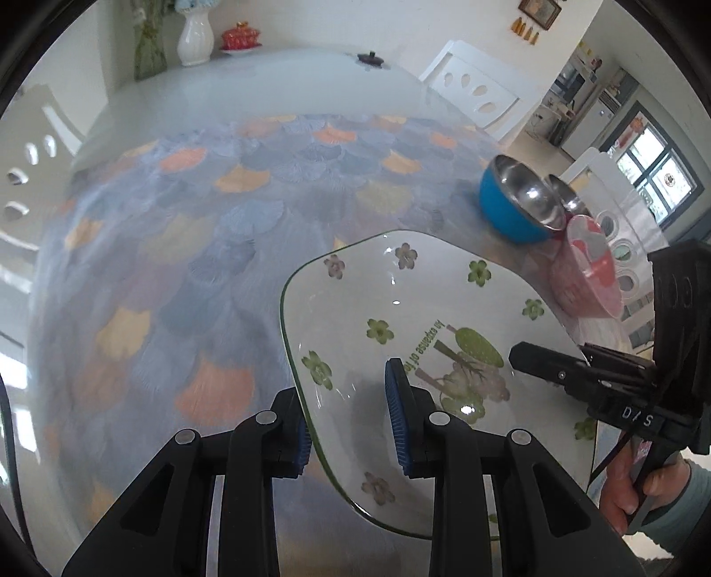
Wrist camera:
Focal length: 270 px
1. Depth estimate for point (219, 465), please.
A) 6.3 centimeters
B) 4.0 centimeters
A
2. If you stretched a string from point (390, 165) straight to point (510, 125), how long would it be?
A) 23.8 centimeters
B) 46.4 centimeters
B
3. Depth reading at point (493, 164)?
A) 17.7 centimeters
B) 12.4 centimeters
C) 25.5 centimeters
C
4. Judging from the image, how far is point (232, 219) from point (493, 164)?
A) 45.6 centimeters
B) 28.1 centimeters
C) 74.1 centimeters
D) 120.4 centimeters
B
